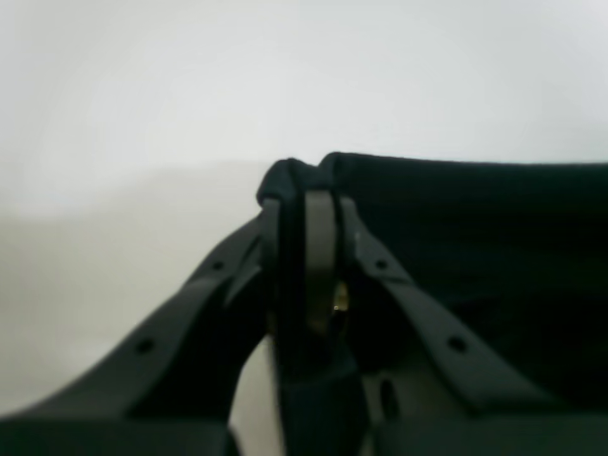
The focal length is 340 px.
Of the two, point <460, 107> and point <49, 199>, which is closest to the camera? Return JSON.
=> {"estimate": "point <460, 107>"}
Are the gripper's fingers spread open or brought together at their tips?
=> closed, tips together
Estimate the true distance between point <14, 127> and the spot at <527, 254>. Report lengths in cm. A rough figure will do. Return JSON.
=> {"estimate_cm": 29}
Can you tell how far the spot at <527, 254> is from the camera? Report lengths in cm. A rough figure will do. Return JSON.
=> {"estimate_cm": 15}
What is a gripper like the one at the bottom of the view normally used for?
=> grasping and holding things
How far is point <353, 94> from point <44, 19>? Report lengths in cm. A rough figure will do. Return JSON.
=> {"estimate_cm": 18}
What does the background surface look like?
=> plain and pale whitish-grey
